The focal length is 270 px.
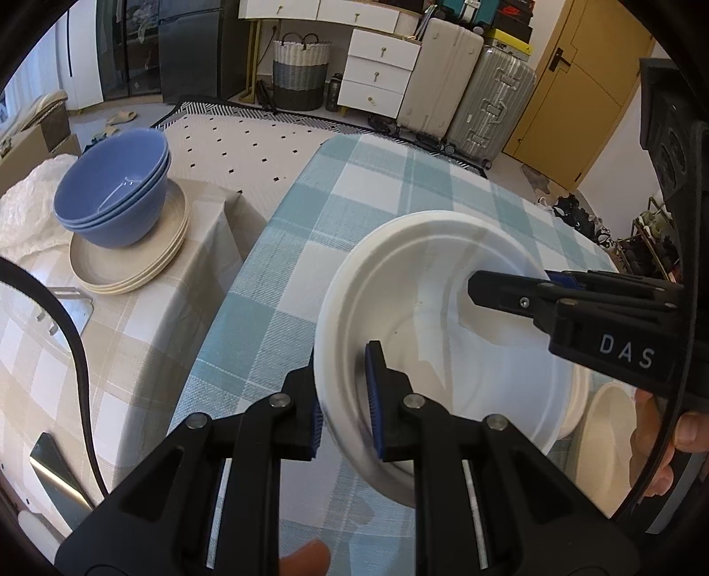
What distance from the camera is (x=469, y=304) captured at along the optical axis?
0.556ft

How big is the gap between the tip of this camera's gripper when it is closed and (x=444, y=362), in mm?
76

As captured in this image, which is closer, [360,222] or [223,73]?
[360,222]

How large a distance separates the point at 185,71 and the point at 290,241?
2.079 m

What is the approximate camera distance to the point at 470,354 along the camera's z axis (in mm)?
165

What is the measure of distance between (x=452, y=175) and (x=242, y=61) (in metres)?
2.071

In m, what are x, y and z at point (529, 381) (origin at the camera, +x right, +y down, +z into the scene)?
(0.116, 0.067, 0.137)

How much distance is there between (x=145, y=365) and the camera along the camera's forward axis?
25.4cm

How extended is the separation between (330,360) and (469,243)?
109 millimetres

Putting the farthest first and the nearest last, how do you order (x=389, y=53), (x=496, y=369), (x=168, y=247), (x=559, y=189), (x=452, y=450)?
(x=559, y=189) → (x=389, y=53) → (x=168, y=247) → (x=496, y=369) → (x=452, y=450)

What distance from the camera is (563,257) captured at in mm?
393

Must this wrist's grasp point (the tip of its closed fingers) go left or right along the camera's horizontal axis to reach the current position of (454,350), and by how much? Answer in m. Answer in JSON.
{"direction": "right", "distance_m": 0.071}

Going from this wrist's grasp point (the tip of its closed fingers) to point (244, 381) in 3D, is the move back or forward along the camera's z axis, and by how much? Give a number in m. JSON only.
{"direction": "forward", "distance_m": 0.060}

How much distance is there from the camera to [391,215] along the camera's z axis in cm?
33.3

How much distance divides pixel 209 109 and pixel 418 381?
2026 mm

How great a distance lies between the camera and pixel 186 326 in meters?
0.350

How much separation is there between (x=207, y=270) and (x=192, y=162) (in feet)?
3.356

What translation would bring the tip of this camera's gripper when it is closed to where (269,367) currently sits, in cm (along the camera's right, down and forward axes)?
(-6.2, 3.7, 7.1)

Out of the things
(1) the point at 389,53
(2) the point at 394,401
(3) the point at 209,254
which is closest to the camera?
(2) the point at 394,401

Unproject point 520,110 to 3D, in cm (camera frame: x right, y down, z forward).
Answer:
(113.9, -109.6, 127.5)

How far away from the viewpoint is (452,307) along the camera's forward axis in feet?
0.563

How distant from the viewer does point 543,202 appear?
158.1cm

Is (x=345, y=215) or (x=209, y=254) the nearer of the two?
(x=345, y=215)

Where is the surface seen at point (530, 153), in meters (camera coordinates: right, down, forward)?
(1.820, -1.231, 2.069)

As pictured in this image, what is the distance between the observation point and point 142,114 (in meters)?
1.267

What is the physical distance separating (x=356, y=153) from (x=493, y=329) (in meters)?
0.349

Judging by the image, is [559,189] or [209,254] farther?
[559,189]
